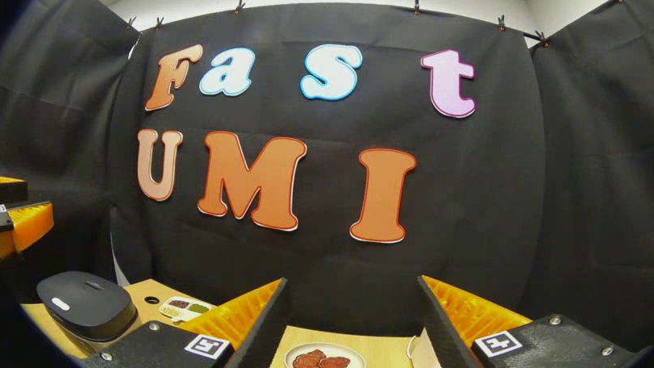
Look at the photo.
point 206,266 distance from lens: 822 millimeters
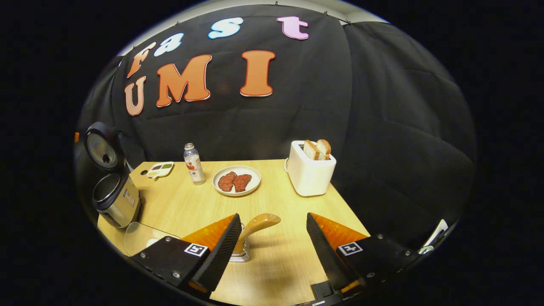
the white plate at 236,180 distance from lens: 547 millimeters
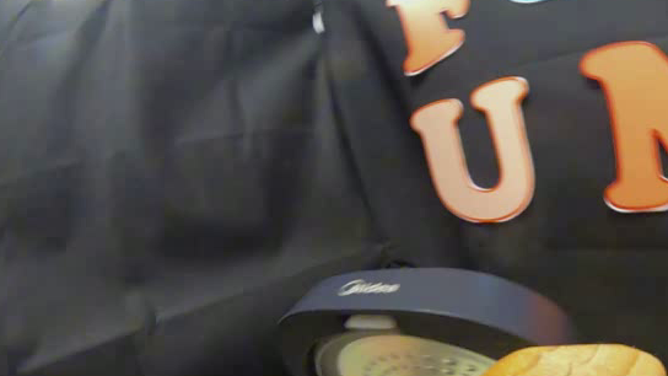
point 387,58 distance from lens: 940 millimeters
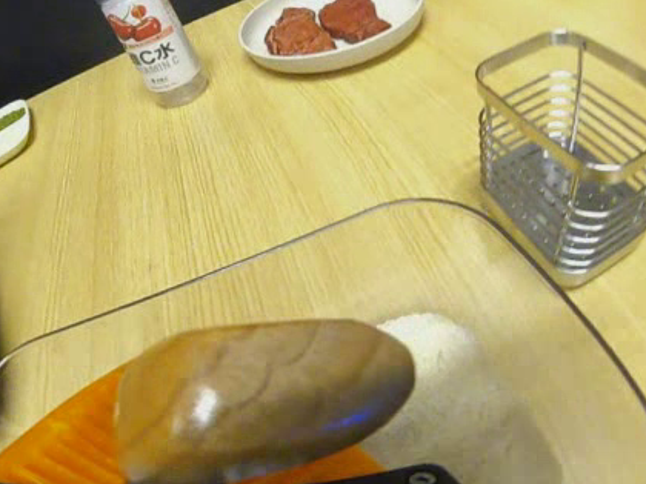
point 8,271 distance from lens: 386 millimeters
